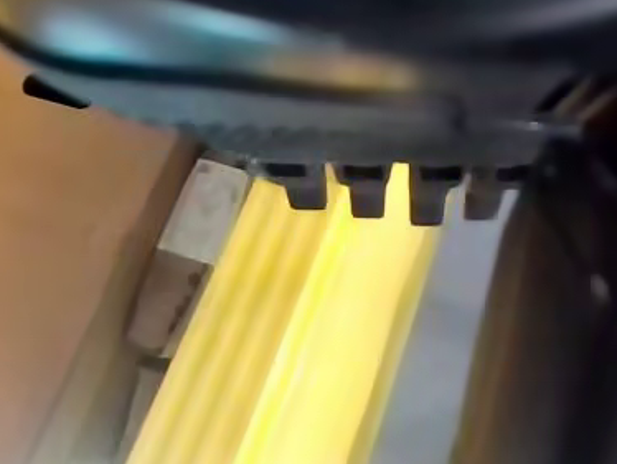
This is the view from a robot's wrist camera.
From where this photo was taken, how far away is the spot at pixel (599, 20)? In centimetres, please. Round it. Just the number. 4
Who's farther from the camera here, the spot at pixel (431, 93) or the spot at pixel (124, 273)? spot at pixel (124, 273)
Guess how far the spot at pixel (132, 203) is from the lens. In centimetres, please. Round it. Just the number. 48
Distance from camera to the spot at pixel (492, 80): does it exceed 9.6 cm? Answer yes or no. No
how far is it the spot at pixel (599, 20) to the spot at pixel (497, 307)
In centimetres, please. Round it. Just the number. 3
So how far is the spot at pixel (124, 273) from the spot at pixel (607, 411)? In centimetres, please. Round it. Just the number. 46
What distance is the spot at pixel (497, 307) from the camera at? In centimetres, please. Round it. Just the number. 6
